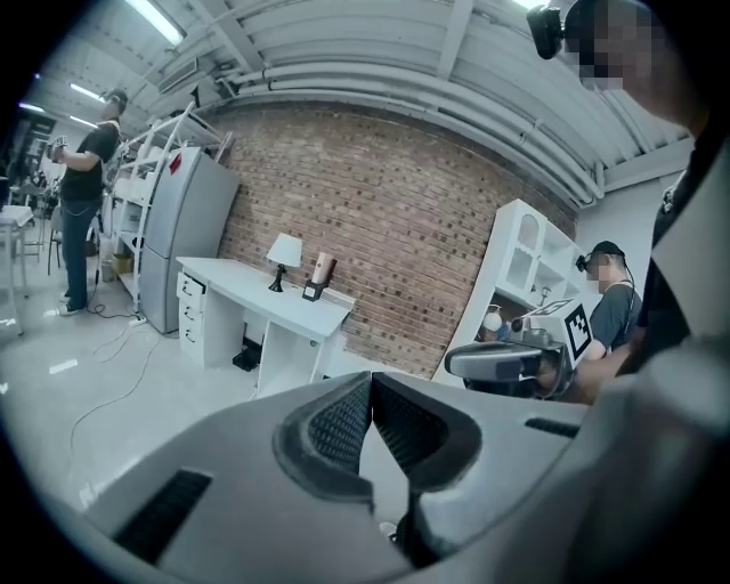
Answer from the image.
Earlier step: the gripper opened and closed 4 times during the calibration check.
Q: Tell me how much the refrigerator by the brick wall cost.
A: The photo doesn't show what the refrigerator cost, so I can't tell.
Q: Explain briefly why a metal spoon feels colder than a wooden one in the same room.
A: Metal conducts heat away from your hand faster than wood does.
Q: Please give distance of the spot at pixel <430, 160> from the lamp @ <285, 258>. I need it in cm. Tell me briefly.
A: 133.6 centimetres or so.
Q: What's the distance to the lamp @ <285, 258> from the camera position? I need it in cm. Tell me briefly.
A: Approximately 94.0 centimetres.
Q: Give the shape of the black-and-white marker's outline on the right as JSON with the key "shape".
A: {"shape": "square"}
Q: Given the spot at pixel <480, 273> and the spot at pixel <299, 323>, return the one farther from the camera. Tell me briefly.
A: the spot at pixel <480, 273>
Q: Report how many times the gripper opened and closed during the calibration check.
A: 4 times
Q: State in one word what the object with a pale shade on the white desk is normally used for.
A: Lighting
